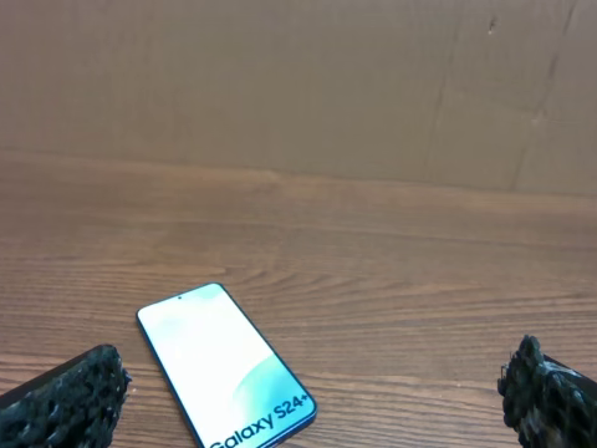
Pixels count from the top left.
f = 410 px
- distance from camera to the surface at (379, 171)?
- roughly 61.6cm
- the surface at (11, 364) or the surface at (367, 140) nearer to camera
- the surface at (11, 364)
- Tell me the distance from the viewpoint to the surface at (159, 347).
- roughly 30.4cm
- Less than 3cm from the camera: is that where the surface at (577, 418) is? Answer yes or no.
- no
